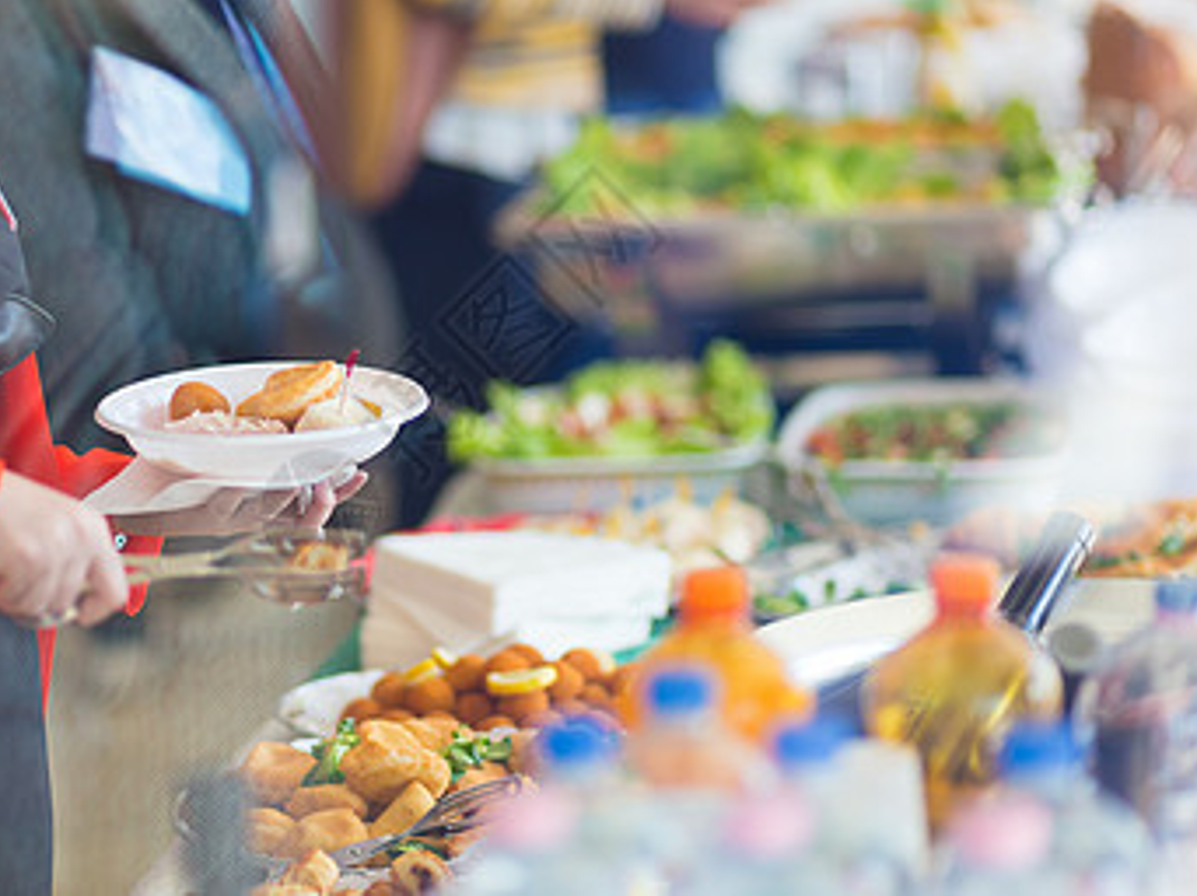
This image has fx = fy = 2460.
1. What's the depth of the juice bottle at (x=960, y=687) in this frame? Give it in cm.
It's about 139.3 cm away.
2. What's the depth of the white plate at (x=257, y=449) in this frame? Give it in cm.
It's about 155.3 cm away.
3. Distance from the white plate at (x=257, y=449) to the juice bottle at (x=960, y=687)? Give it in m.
About 0.460 m apart.
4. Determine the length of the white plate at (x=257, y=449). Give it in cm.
Approximately 20.6 cm.
